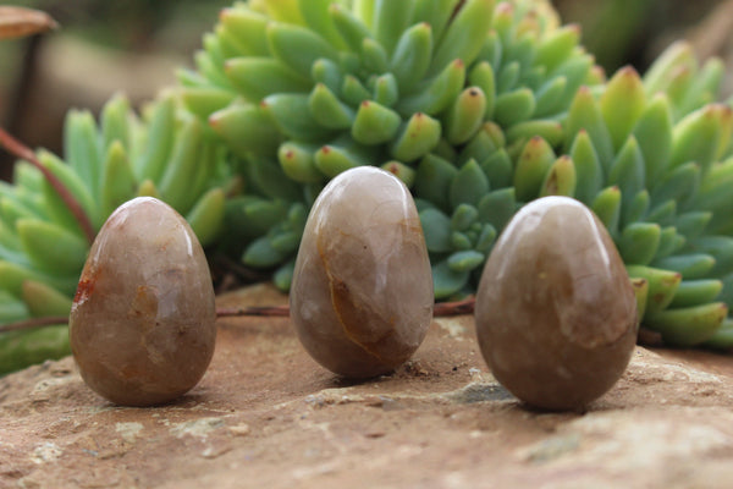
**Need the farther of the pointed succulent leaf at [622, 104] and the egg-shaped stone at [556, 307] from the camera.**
Between the pointed succulent leaf at [622, 104] and the egg-shaped stone at [556, 307], the object deeper in the scene is the pointed succulent leaf.

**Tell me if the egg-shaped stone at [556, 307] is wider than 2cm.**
Yes

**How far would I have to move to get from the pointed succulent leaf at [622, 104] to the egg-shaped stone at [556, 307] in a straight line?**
A string stretched from the pointed succulent leaf at [622, 104] to the egg-shaped stone at [556, 307] would measure 13cm.

